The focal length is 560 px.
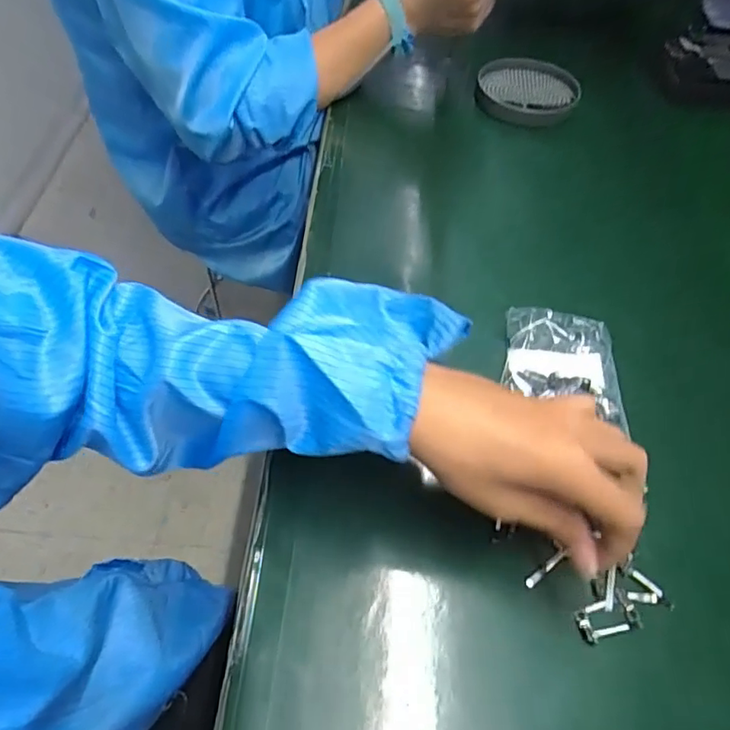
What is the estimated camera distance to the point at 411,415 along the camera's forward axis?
0.272 metres

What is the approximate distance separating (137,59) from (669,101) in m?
0.644

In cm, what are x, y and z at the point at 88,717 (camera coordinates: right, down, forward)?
(-15.6, 20.0, 31.9)

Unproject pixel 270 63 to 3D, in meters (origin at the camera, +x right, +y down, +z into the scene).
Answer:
(-0.098, -0.314, 0.587)

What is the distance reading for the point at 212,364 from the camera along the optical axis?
30.7 centimetres

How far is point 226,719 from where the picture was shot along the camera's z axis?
28.6 cm

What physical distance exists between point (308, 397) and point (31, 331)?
0.497 ft

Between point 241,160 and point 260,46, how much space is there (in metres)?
0.212

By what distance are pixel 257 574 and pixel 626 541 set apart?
200 mm

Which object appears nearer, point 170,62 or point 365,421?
point 365,421

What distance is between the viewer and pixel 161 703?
1.241 feet

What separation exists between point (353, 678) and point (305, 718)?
0.099ft

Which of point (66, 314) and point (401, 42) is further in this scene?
point (401, 42)

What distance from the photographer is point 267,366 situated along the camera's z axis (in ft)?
0.931

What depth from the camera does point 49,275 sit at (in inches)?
12.29

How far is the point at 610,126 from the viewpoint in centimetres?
72.9

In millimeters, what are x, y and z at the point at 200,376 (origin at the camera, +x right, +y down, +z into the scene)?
(-90, 6, 308)

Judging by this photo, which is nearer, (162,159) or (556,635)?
(556,635)

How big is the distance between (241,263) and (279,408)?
68.9 cm

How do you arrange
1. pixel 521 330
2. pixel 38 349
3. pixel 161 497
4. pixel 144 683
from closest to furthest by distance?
pixel 38 349 → pixel 144 683 → pixel 521 330 → pixel 161 497

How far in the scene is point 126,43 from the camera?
587 mm

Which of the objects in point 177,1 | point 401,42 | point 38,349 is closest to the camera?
point 38,349

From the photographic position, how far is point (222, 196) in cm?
84.5
